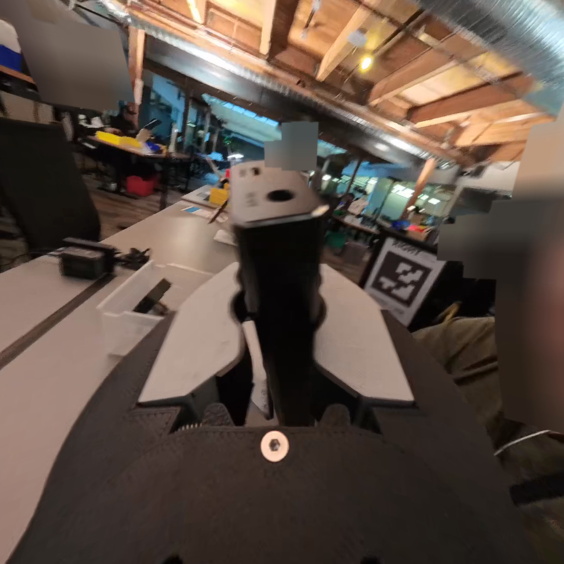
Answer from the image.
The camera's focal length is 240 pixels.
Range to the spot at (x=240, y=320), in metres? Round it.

0.10 metres

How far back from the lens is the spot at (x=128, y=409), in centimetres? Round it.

6 centimetres

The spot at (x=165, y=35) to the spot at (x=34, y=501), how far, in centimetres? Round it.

670 centimetres

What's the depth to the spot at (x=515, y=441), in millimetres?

318 millimetres

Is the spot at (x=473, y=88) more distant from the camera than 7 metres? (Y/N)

N

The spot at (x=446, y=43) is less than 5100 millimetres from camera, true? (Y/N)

Y

